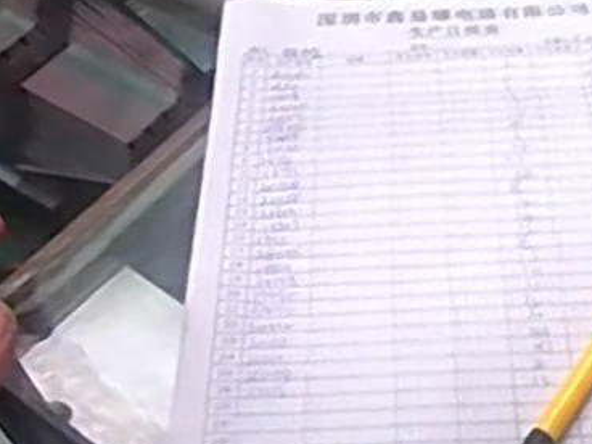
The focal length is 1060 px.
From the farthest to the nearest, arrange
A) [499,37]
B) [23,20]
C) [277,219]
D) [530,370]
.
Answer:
1. [23,20]
2. [499,37]
3. [277,219]
4. [530,370]

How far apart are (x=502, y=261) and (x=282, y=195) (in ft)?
0.314

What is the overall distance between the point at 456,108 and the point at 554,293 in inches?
3.98

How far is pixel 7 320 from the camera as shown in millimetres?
381

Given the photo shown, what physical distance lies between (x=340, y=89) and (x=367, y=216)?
0.241 feet

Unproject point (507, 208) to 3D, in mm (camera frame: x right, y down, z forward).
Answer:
(85, -5, 421)

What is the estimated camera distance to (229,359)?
1.297 ft

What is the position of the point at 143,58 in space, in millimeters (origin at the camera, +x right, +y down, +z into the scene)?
(-131, -142, 938)

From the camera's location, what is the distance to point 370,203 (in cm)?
43.2

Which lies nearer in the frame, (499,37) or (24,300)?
(24,300)

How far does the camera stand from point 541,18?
0.487 m

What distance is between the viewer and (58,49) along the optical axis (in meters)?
0.939

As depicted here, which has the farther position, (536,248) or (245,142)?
(245,142)

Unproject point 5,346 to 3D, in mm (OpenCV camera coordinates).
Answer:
(-99, 43, 380)

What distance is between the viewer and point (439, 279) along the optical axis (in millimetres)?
406

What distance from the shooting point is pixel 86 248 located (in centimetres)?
45.0

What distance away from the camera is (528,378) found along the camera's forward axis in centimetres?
37.5

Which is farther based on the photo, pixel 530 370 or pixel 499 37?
pixel 499 37

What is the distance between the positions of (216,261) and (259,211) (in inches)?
1.14

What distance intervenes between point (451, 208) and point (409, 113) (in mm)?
52

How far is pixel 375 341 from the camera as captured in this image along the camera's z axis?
1.290 feet

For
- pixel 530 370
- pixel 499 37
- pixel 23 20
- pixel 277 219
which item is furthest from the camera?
pixel 23 20

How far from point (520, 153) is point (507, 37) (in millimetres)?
73
